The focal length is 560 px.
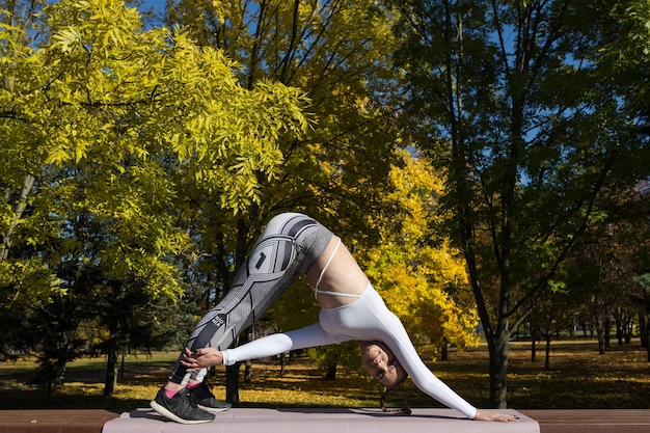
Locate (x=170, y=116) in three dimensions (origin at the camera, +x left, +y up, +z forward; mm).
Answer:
(1498, 969, 5465)

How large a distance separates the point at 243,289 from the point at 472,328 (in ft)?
55.4

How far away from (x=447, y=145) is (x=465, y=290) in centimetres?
903

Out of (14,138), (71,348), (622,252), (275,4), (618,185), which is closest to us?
(14,138)

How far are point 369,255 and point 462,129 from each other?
588 cm

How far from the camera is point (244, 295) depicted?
339 cm

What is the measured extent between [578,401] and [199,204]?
1075cm

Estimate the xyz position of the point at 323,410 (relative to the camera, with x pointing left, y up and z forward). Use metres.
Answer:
(0.01, -1.30, 3.75)

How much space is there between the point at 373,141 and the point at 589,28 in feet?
13.9

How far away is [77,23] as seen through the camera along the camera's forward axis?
5.11 m

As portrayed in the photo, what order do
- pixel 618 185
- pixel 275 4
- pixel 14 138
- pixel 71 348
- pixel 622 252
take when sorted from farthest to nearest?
pixel 622 252
pixel 71 348
pixel 275 4
pixel 618 185
pixel 14 138

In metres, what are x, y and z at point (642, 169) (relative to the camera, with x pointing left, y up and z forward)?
(-4.42, 0.65, 7.84)

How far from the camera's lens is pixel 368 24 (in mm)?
11266

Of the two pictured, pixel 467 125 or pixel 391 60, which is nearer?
pixel 467 125

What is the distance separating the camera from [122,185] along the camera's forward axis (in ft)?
23.4

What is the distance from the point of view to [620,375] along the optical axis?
19141 millimetres

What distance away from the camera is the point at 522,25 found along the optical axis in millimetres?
10453

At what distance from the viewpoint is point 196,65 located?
19.0ft

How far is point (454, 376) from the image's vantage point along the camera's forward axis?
67.9 feet

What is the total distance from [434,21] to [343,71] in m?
2.15

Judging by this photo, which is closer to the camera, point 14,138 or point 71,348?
point 14,138

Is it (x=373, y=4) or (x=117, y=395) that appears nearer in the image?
(x=373, y=4)

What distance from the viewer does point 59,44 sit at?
181 inches
